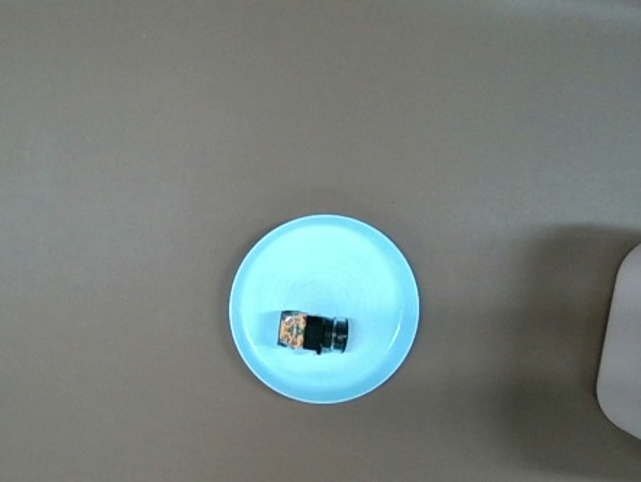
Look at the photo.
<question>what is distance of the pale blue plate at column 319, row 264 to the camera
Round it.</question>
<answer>22 inches.</answer>
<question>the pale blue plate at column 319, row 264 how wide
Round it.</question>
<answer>7 inches.</answer>
